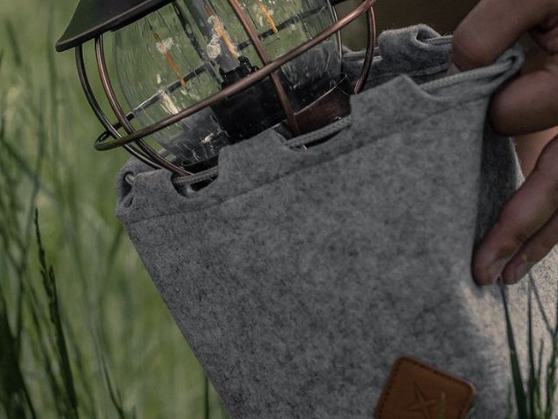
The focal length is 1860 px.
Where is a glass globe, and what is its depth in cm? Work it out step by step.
Position in the image: (224, 56)
Opposite edges: (129, 112), (326, 2)
Apparent size = √((326 - 129)² + (112 - 2)²) = 226 px
Real size ≈ 11.4 cm
Distance from the camera = focal length × real size / apparent size = 1860 × 11.4 / 226 = 93.8 cm
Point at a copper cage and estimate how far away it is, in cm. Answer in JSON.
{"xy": [253, 40], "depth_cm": 83.5}
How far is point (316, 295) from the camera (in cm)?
84.0
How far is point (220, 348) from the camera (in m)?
0.880
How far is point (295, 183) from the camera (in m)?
0.831
